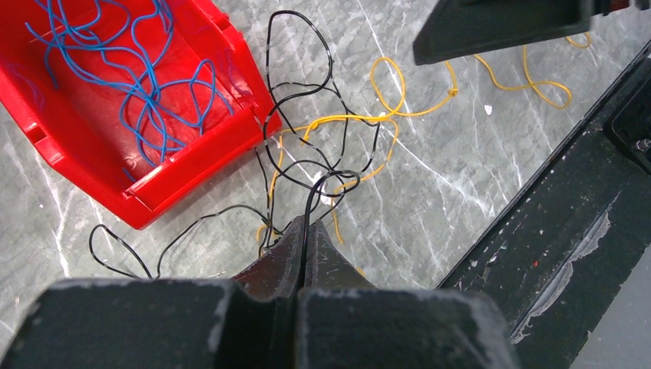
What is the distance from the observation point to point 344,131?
27.9 cm

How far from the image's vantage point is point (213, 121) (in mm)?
255

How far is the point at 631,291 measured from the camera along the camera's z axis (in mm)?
296

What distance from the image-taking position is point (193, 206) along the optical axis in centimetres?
24.6

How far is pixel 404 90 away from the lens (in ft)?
0.973

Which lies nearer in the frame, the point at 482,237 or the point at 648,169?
the point at 482,237

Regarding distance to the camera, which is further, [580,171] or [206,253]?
[580,171]

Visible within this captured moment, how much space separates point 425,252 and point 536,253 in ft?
0.343

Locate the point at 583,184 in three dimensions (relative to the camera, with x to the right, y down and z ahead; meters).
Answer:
(0.247, -0.002, 0.312)

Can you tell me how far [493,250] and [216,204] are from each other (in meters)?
0.233

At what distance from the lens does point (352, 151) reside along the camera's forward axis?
27.7cm

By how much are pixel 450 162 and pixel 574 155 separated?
0.438ft

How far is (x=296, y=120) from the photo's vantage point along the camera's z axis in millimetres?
273

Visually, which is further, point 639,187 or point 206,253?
point 639,187

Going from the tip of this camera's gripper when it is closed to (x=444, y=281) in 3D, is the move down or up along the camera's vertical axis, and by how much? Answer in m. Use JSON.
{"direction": "down", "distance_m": 0.061}

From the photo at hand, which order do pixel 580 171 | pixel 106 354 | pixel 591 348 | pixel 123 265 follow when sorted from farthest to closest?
pixel 580 171 > pixel 591 348 > pixel 123 265 > pixel 106 354

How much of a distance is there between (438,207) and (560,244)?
4.76 inches

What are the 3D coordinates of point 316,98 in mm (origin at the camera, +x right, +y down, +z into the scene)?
(-7, -75, 280)

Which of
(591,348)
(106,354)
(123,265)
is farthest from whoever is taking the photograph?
(591,348)

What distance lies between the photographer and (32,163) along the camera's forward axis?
0.231m

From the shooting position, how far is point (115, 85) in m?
0.245

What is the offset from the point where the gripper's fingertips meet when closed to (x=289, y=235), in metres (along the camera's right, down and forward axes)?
(-0.006, 0.000, -0.032)

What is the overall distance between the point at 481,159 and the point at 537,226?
78mm

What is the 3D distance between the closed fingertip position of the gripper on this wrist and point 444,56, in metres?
0.110

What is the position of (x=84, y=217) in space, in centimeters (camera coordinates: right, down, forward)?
(-17.0, 2.2, 23.1)

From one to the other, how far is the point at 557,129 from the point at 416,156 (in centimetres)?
15.4

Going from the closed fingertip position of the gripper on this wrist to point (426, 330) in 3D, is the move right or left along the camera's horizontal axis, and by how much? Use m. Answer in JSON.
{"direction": "right", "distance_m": 0.016}
